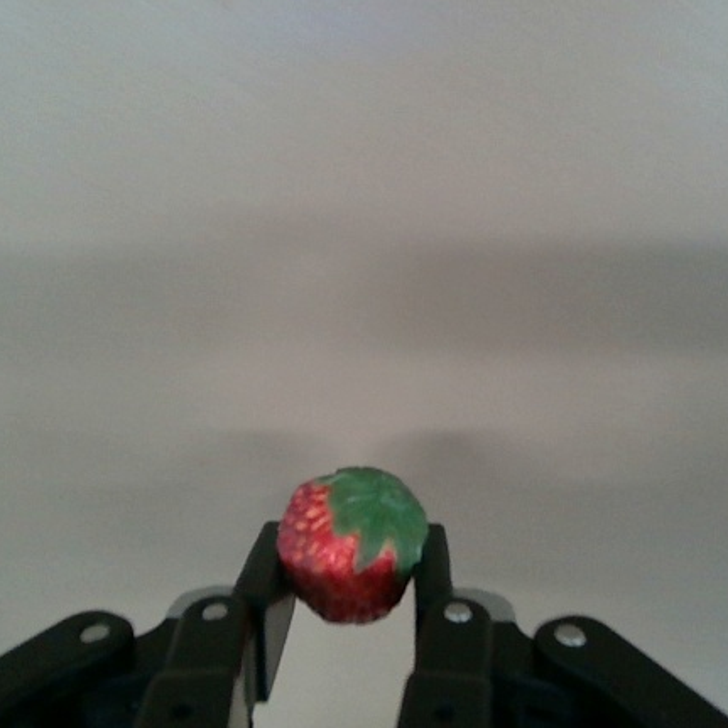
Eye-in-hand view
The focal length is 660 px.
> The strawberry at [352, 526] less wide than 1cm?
No
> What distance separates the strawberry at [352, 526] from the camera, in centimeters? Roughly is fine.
14cm
